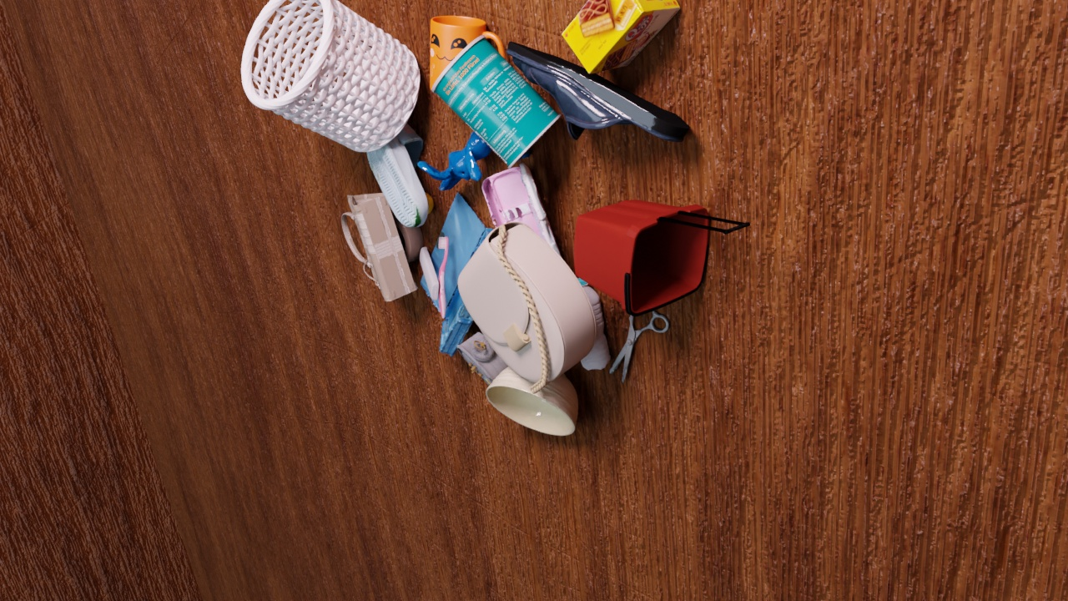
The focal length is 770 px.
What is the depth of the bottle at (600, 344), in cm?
112.1
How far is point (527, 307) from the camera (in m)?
1.009
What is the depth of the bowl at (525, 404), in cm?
120.5
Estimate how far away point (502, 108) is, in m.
0.967
